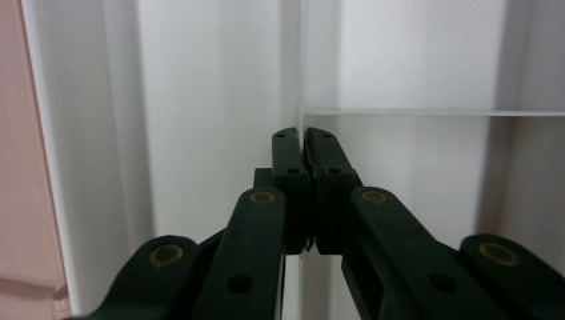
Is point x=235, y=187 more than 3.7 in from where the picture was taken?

yes

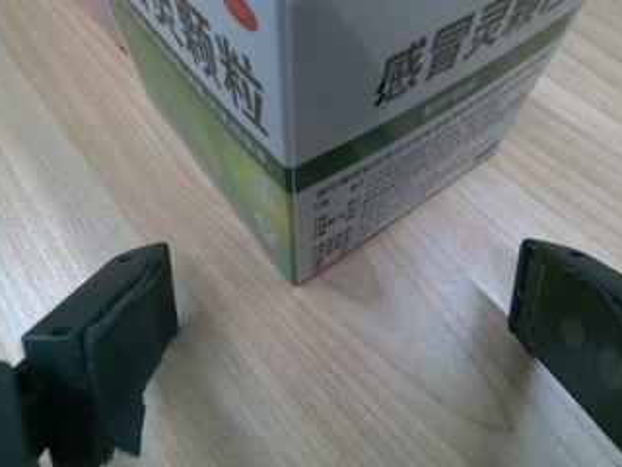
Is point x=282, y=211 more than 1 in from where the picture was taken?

yes

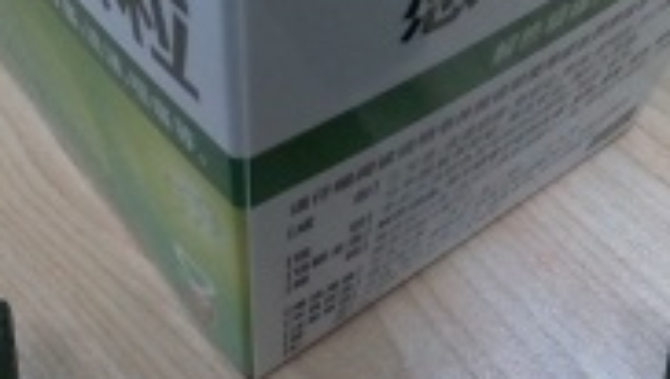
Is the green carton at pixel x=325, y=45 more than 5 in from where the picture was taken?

no

